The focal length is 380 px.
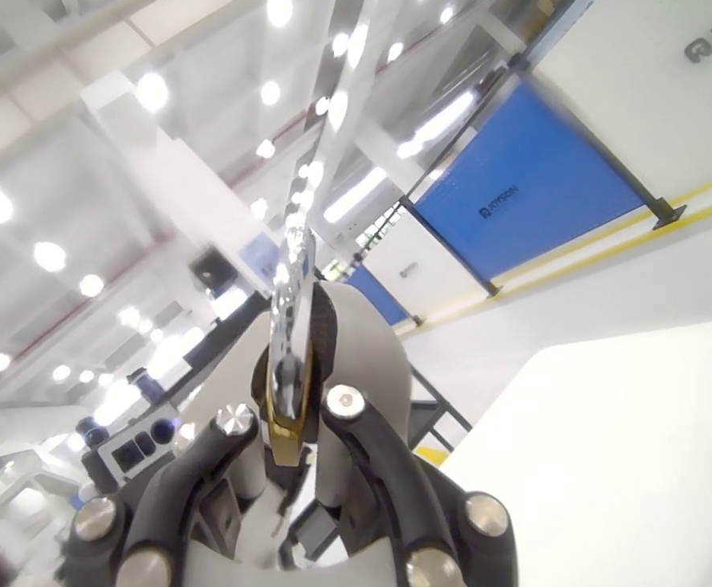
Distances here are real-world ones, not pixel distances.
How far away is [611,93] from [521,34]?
520.2 centimetres

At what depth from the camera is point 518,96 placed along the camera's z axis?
2.26 metres

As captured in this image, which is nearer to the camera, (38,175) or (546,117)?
(546,117)

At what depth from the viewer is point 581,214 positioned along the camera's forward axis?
2535 mm

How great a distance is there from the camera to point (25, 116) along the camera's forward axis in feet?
7.75

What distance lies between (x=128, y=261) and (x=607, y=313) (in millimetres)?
5266

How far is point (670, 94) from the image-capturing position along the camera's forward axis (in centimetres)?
181.3

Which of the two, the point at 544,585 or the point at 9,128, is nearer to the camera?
the point at 544,585

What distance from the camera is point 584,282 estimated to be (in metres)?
2.37

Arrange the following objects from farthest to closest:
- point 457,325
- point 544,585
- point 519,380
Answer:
point 457,325
point 519,380
point 544,585

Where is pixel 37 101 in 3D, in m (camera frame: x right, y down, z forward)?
(-2.222, -1.370, 2.406)

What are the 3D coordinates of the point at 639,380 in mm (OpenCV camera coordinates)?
(322, 99, 461)

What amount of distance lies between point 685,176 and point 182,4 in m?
3.48

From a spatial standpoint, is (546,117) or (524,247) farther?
(524,247)

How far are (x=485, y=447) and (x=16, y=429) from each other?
6.45m

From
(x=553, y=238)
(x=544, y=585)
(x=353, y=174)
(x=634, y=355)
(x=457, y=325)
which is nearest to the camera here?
(x=544, y=585)

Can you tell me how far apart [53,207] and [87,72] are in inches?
61.43

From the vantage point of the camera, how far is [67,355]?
5.00 metres

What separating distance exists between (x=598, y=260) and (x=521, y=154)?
77.9cm

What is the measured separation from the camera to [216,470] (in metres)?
0.08

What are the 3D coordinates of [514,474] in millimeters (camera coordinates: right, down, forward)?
(199, 226, 487)

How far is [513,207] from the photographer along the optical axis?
2.80 metres

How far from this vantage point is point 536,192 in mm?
2614
